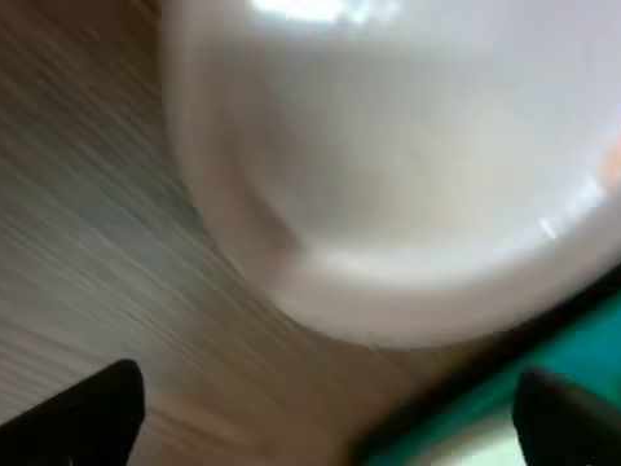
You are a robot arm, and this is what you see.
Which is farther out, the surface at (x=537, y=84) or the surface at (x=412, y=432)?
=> I think the surface at (x=412, y=432).
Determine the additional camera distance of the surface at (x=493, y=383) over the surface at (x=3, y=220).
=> The gap is 2 inches.
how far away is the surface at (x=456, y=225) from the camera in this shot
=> I'd estimate 7 inches.
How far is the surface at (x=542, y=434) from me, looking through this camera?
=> Roughly 3 inches from the viewpoint.
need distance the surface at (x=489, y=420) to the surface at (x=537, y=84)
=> About 6 inches apart.
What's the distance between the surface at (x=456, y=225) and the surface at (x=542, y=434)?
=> It's about 4 inches.
